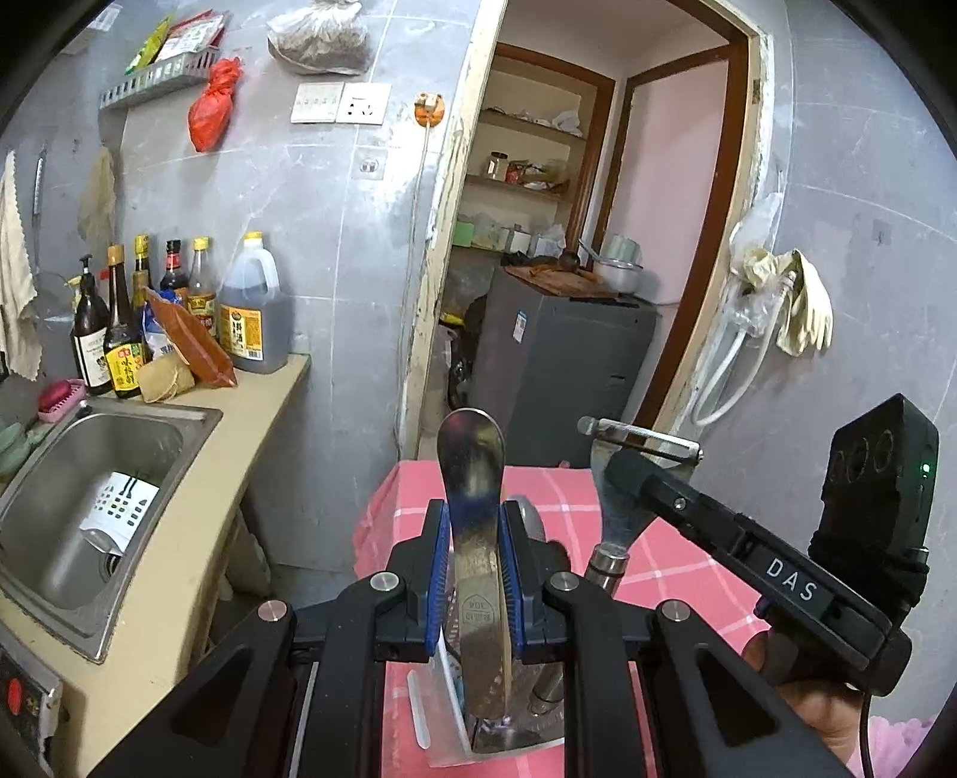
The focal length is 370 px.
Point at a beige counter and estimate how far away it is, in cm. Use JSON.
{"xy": [180, 539], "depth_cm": 28.5}
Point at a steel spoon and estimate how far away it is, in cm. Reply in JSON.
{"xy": [473, 455], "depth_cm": 12.2}
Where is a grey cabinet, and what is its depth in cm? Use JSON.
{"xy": [563, 371], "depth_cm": 122.2}
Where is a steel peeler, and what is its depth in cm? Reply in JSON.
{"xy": [622, 497], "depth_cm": 15.3}
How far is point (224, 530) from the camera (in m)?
0.325
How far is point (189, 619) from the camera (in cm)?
22.3
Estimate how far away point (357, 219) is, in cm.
57.1
